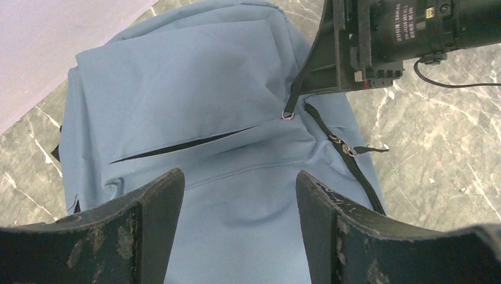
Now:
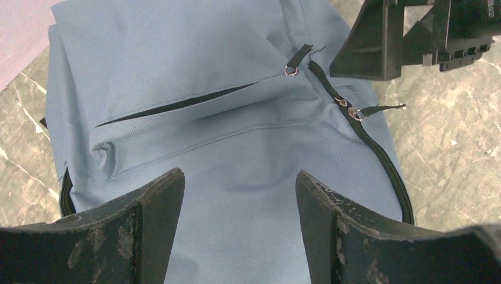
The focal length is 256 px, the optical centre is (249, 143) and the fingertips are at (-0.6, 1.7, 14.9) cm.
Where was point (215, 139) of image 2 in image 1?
[217, 177]
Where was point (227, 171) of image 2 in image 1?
[227, 206]
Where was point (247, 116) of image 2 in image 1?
[247, 157]
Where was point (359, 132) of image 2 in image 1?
[351, 167]
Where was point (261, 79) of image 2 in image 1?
[260, 122]
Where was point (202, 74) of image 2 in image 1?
[209, 118]
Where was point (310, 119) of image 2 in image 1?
[306, 158]
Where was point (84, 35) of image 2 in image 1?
[103, 80]
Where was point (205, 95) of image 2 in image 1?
[211, 137]
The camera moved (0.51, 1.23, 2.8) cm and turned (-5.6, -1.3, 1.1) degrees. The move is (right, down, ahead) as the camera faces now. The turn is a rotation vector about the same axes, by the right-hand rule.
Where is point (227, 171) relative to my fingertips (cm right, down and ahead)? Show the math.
Same point in image 1: (227, 206)
Lens distortion: small
Without the rotation = (227, 206) rotated by (5.6, 1.3, -1.1) degrees = (234, 180)
Disparity in y = 180 - 171 = 9 px, too small to triangulate
Estimated depth ≈ 23.0 cm
Right of the camera = (x - centre x) · depth / focal length = (227 - 249) · 23.0 / 256 = -2.0 cm
Down from the camera = (y - centre y) · depth / focal length = (171 - 143) · 23.0 / 256 = 2.5 cm
From the fingertips = (right, down, depth) - fingertips = (-2.0, 2.5, 23.0) - (-0.6, 1.7, 14.9) = (-1.4, 0.8, 8.1) cm
If I closed now, would that point be between the fingertips? no
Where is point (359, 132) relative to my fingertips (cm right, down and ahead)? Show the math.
Same point in image 1: (351, 167)
Lens distortion: small
Without the rotation = (351, 167) rotated by (5.6, 1.3, -1.1) degrees = (358, 140)
Disparity in y = 140 - 132 = 8 px, too small to triangulate
Estimated depth ≈ 21.7 cm
Right of the camera = (x - centre x) · depth / focal length = (359 - 249) · 21.7 / 256 = 9.3 cm
Down from the camera = (y - centre y) · depth / focal length = (132 - 143) · 21.7 / 256 = -0.9 cm
From the fingertips = (right, down, depth) - fingertips = (9.3, -0.9, 21.7) - (-0.6, 1.7, 14.9) = (9.9, -2.6, 6.8) cm
If I closed now, would that point be between the fingertips? no
